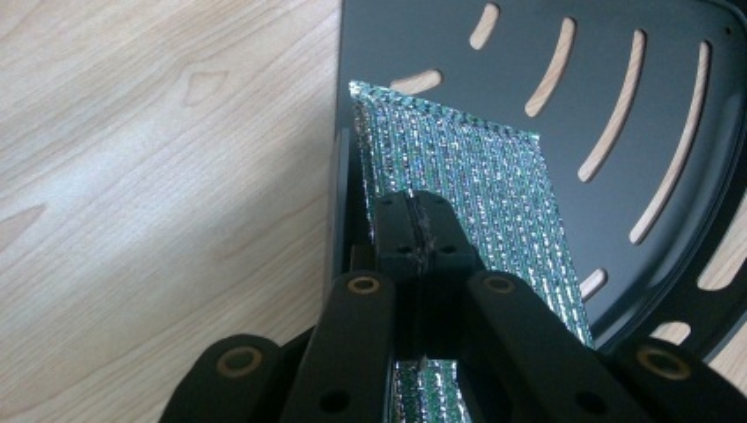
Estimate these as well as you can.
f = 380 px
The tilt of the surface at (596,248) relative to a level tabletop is 1 deg.
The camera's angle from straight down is 11 deg.
